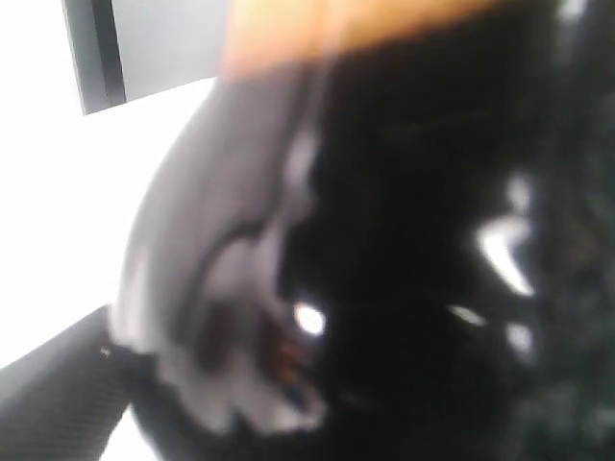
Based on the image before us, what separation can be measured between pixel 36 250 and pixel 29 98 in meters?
0.657

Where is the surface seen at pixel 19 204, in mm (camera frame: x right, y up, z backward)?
(-227, 4, -379)

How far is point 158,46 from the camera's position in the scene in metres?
1.011

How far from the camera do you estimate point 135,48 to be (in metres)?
0.973

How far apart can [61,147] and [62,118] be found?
1.663ft

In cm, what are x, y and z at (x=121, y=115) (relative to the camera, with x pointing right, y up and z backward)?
(-22.0, 11.2, -57.0)

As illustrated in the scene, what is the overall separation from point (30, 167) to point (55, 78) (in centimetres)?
53.3

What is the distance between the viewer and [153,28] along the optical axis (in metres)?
0.990

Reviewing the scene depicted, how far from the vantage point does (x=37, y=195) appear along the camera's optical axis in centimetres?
39.2

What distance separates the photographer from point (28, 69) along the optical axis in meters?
0.839

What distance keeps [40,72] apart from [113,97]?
5.74 inches

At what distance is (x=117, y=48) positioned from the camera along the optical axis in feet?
3.085

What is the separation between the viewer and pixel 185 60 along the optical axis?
3.530 ft

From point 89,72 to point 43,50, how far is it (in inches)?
3.69

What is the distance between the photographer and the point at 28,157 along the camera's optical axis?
46.0 cm

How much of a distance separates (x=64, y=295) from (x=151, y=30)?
2.751ft

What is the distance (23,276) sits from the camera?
11.87 inches

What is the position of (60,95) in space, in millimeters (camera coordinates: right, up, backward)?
(-464, 215, -903)
